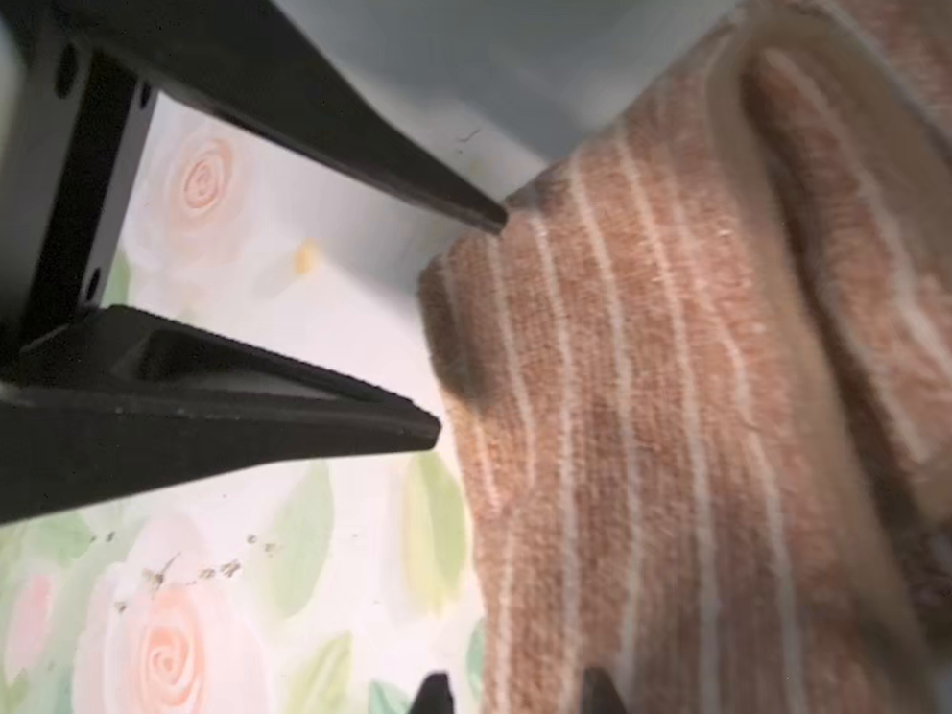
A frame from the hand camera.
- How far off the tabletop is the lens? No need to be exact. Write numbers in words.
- Six inches
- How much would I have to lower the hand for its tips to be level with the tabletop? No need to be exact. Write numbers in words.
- Two inches
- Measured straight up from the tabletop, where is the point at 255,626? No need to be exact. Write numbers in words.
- Zero inches
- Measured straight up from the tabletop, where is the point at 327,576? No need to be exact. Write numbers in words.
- Zero inches
